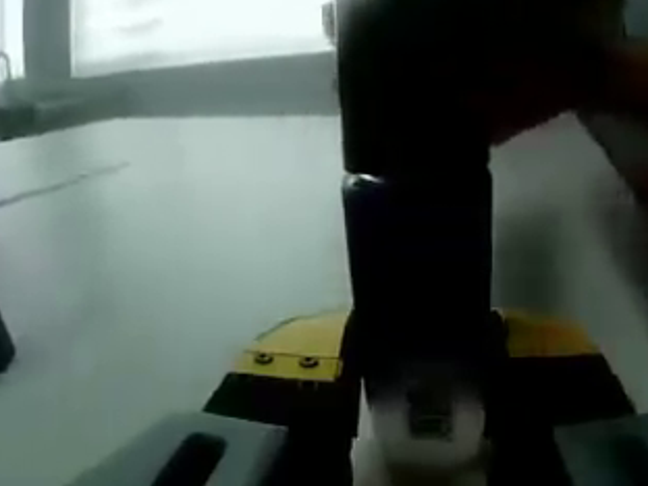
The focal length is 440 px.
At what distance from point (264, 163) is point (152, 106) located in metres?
1.405

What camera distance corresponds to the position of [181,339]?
191 mm

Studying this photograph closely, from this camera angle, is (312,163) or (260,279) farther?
(312,163)

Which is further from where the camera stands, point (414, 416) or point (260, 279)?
point (260, 279)

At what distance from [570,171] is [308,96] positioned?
1107mm

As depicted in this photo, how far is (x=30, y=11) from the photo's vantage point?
1930 millimetres

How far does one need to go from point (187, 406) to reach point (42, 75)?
2605mm

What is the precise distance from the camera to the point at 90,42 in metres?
1.743

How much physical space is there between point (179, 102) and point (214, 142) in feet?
3.533

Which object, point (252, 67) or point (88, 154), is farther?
point (252, 67)

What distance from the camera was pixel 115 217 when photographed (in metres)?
0.356

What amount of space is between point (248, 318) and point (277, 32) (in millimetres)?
1324

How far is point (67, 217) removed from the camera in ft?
1.172

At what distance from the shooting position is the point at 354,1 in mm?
79

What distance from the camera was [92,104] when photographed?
1.655 meters

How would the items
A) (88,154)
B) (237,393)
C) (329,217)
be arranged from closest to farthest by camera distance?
1. (237,393)
2. (329,217)
3. (88,154)

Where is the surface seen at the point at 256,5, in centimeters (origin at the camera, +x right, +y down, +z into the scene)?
(-25.3, -77.6, 131.0)

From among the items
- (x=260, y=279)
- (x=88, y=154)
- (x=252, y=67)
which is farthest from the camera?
(x=252, y=67)

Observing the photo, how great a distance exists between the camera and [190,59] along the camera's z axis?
1.506 metres

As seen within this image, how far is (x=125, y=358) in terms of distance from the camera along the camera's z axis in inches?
6.92

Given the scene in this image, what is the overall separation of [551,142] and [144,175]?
49.8 cm

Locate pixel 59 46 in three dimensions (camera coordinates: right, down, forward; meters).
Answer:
(-1.468, -0.897, 1.869)

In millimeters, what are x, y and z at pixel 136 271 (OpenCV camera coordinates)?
(-116, 23, 256)
